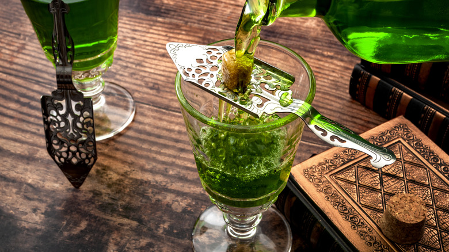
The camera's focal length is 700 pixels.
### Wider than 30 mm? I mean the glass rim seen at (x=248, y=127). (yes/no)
Yes.

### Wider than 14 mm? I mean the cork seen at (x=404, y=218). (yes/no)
Yes.

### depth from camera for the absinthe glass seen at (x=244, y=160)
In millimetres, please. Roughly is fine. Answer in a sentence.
The distance between the lens and the absinthe glass seen at (x=244, y=160) is 438 mm.

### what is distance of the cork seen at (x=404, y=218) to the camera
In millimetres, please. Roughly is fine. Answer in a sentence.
The range from the camera to the cork seen at (x=404, y=218) is 461 mm.

